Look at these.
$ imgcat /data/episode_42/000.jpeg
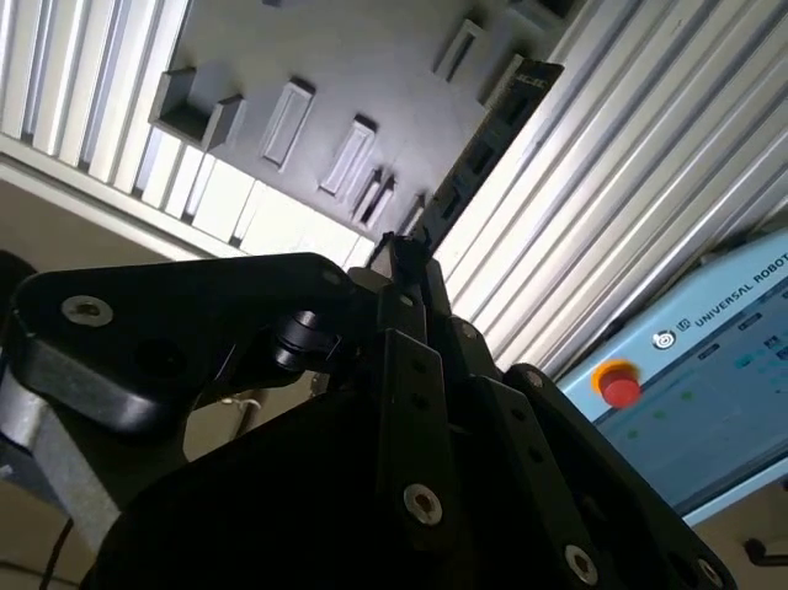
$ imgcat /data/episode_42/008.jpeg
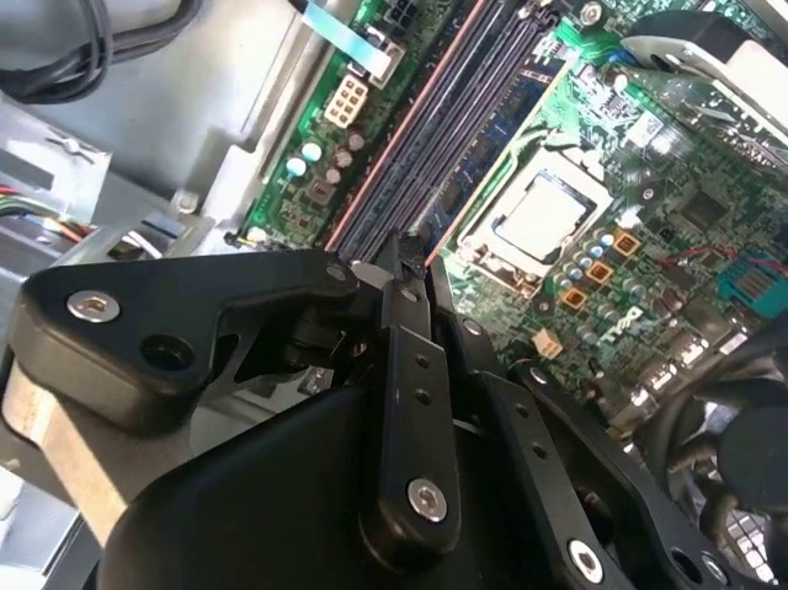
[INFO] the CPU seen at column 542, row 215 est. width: 3.6 centimeters
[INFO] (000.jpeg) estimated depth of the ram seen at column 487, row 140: 14.9 centimeters
